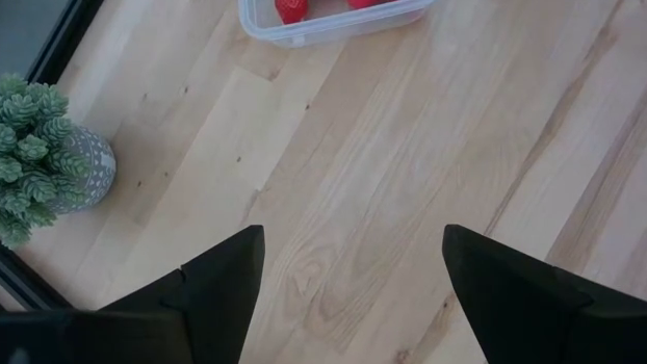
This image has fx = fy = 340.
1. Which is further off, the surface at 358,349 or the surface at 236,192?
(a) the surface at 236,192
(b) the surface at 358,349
a
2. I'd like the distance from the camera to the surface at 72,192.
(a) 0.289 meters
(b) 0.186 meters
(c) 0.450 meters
a
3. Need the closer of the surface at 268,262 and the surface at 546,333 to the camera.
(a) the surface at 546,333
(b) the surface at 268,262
a
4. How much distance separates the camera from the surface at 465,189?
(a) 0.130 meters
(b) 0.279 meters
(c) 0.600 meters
b
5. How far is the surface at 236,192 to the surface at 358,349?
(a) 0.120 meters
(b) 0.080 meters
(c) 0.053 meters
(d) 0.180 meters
d
